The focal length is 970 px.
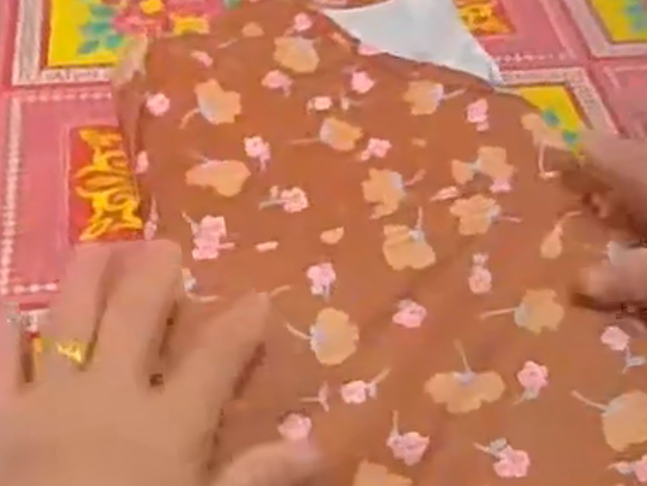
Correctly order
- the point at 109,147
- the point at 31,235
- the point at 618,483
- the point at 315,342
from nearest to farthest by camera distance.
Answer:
the point at 618,483, the point at 315,342, the point at 31,235, the point at 109,147

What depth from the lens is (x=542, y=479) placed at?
1.175 feet

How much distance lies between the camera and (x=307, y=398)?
372 mm

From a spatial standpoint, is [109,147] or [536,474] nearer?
[536,474]

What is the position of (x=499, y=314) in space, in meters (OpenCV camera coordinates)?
(0.077, 0.031, 0.416)

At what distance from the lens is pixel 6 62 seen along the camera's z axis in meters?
0.553

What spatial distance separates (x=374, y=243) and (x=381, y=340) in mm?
57

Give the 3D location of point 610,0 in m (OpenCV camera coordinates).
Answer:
(0.179, -0.150, 0.607)

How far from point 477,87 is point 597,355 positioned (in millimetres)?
182

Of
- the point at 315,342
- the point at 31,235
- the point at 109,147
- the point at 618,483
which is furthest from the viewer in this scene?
the point at 109,147

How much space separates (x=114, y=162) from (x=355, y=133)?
118 mm

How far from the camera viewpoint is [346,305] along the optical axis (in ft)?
1.364

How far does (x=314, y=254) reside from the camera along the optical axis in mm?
436

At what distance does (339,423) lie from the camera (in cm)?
36.9

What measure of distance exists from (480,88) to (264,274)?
0.176 meters

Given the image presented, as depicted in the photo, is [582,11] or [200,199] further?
[582,11]

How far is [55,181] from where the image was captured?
19.19 inches

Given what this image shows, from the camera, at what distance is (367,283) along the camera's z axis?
1.394ft

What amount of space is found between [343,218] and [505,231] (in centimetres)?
7.5

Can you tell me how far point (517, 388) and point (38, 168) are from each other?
25.5 centimetres

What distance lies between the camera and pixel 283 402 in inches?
14.55

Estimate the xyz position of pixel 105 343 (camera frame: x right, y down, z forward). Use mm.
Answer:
(-73, 35, 339)
